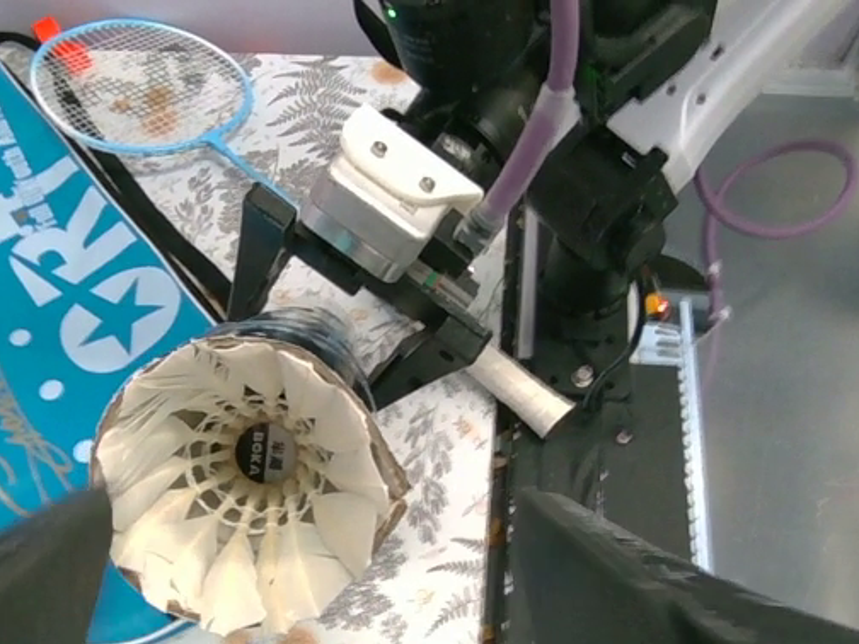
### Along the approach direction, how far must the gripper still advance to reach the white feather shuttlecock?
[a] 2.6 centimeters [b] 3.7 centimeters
a

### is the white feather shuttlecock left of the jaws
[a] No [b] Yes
b

